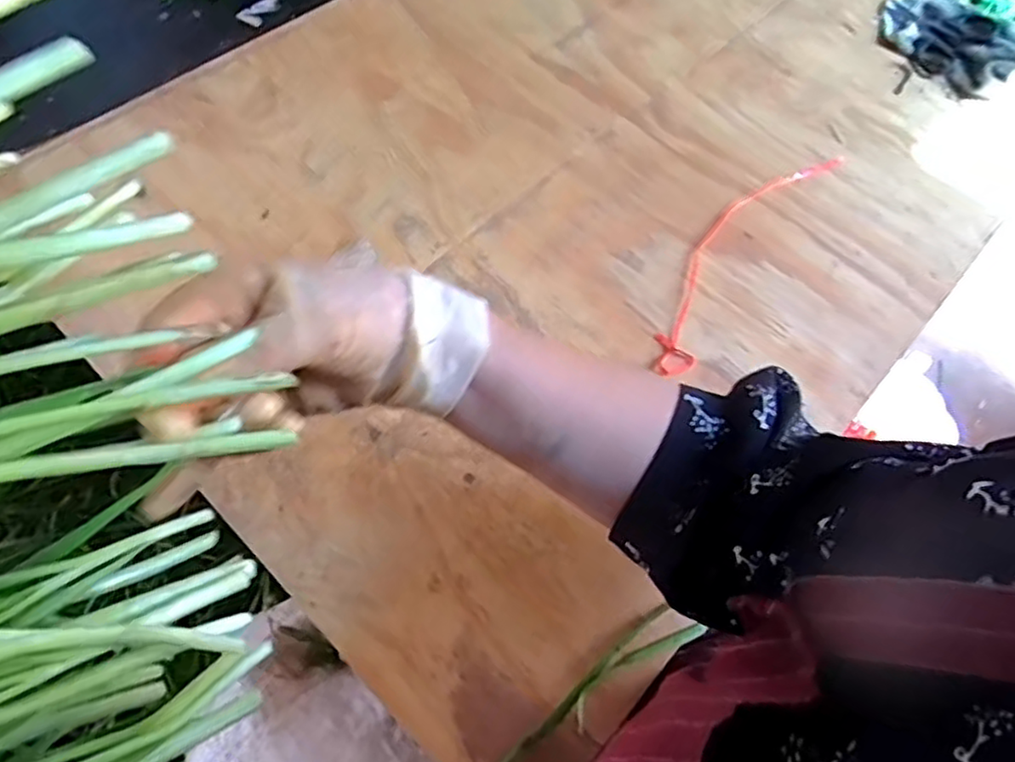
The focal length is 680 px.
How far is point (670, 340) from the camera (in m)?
0.560
